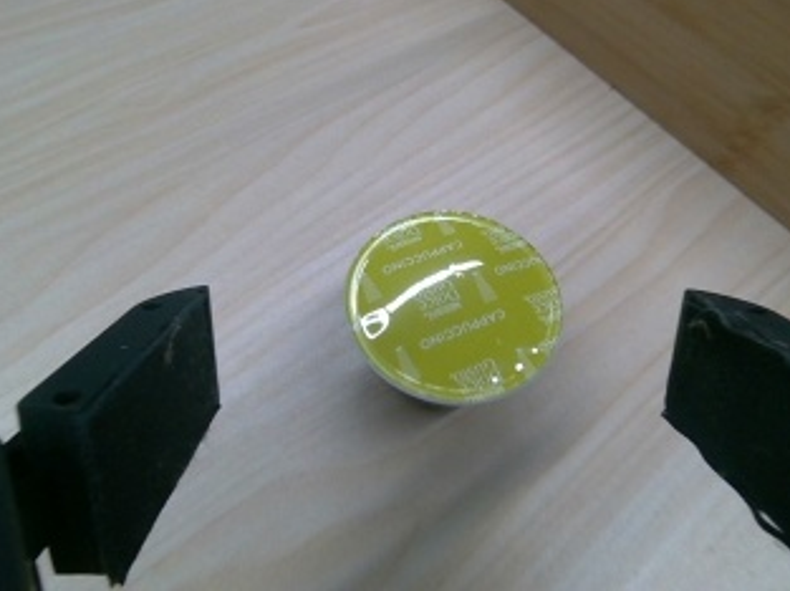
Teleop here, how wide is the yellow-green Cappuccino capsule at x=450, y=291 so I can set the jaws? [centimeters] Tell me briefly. To fit around the yellow-green Cappuccino capsule at x=450, y=291, the fingers should spread 5.2cm.
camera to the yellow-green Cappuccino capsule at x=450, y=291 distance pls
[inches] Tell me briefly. The distance between the lens and the yellow-green Cappuccino capsule at x=450, y=291 is 5.2in.
